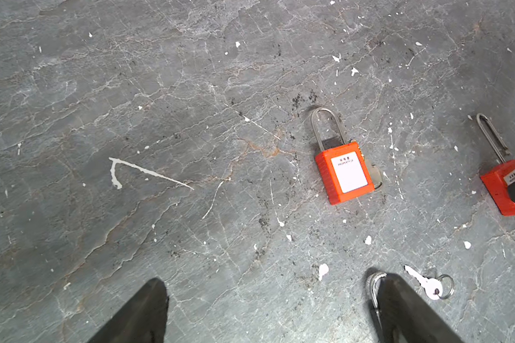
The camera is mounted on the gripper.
If the next step is backing off from the small key near 431,284, which way, left or right in the camera image, should the gripper head?
(A) right
(B) left
(B)
On a slide of this picture viewed from its printed side, which way from the smaller red padlock near 342,166 is the small key near 431,284, right or left?
(A) right
(B) left
(A)
